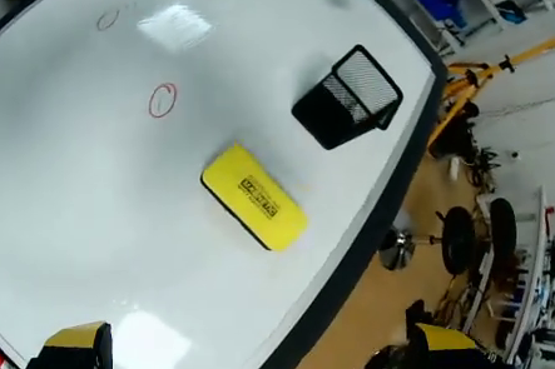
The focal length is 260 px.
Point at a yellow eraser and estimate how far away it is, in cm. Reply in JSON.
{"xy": [233, 178], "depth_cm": 24.5}
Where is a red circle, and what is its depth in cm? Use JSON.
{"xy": [167, 86], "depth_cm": 25.2}
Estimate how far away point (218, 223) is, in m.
0.264
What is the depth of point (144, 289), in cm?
23.4
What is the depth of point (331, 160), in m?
0.317
